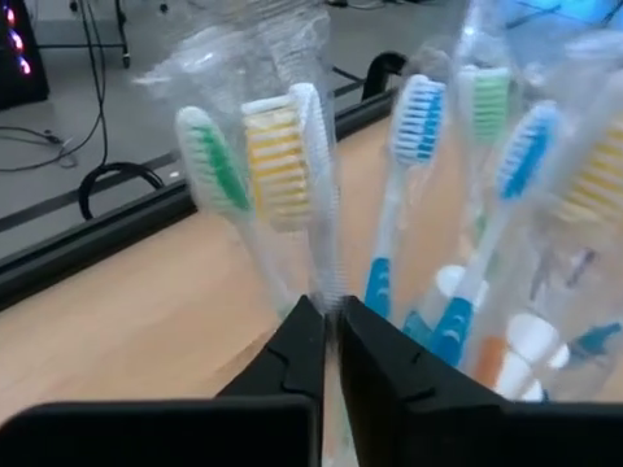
Q1. Distance from the point at (548, 160) to the wrapped toothbrush at (286, 182)?
A1. Just about 7.2 centimeters.

Q2. Give the depth of the point at (548, 160) relative to the camera.
A2. Its depth is about 11.5 centimeters.

Q3. Is distance camera to the point at (151, 138) smaller than 400 centimeters?
A3. yes

Q4. The wrapped toothbrush at (286, 182) or the point at (25, 226): which one is nearer the camera?
A4. That would be the wrapped toothbrush at (286, 182).

Q5. Need depth of the point at (52, 300) from the camera.
A5. 23.0 centimeters, roughly.

Q6. How much more remote from the camera is the point at (82, 110) than the point at (27, 376)?
A6. That's about 161.1 centimeters.

